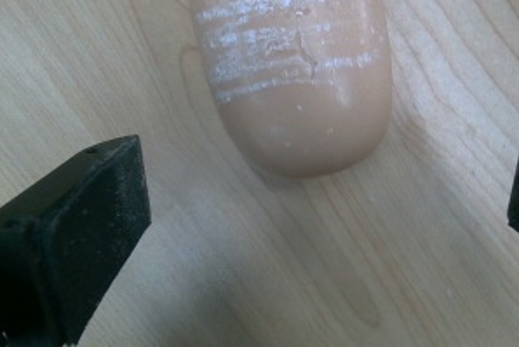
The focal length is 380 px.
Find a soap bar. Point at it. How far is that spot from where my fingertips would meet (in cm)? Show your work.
Where the fingertips would meet: at (337, 159), depth ≈ 11.2 cm
Soap bar: at (293, 51), depth ≈ 10.7 cm
Forward = object depth - fingertip depth = 10.7 - 11.2 = -0.5 cm
Right of the fingertips ≈ -1.3 cm
Down from the fingertips ≈ -3.1 cm
Total distance = sqrt(forward^2 + right^2 + down^2) = sqrt((-0.5)^2 + (-1.3)^2 + (-3.1)^2) = 3.4 cm
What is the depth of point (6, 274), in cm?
5.5
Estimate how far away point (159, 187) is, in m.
0.140
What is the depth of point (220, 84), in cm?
11.2
